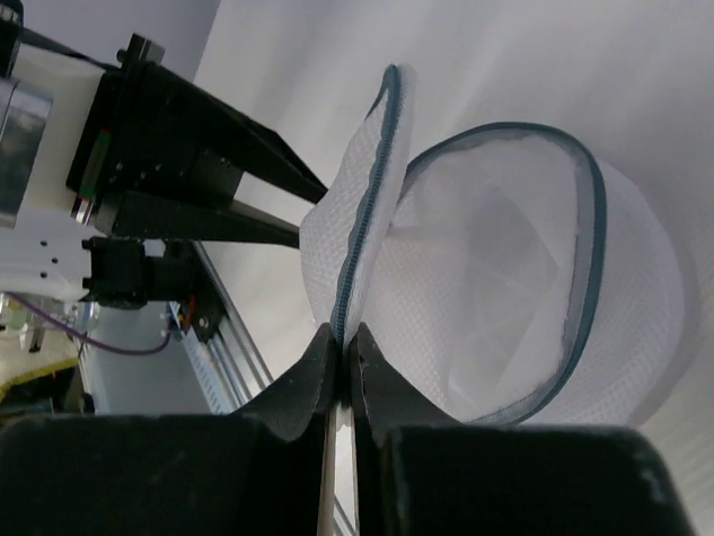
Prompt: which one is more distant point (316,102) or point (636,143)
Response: point (316,102)

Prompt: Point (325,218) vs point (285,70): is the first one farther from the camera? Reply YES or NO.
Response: NO

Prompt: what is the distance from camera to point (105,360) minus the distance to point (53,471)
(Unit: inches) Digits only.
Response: 34.3

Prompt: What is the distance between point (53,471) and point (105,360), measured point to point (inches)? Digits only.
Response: 40.1

